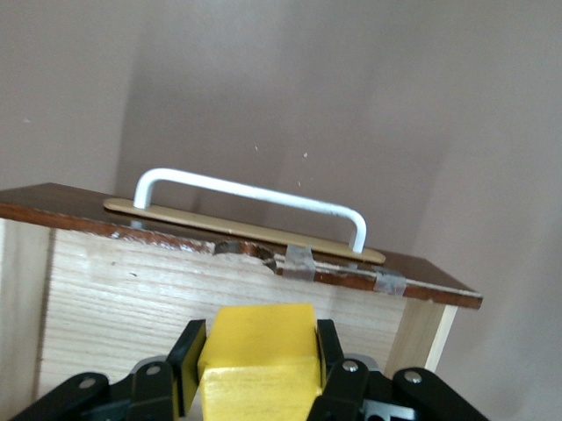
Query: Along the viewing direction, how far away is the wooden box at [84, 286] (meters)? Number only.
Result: 0.27
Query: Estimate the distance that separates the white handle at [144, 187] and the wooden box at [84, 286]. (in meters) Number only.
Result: 0.11
